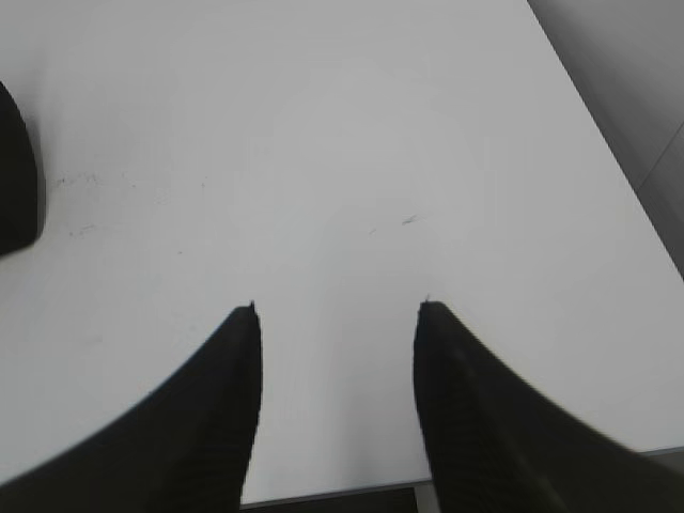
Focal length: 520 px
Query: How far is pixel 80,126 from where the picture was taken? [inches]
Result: 18.5 inches
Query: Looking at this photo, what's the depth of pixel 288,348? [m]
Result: 0.346 meters
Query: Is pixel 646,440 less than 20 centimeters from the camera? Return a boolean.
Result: false
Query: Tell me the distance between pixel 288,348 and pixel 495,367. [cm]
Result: 26.8 centimeters
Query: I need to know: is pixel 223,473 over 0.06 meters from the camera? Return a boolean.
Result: true
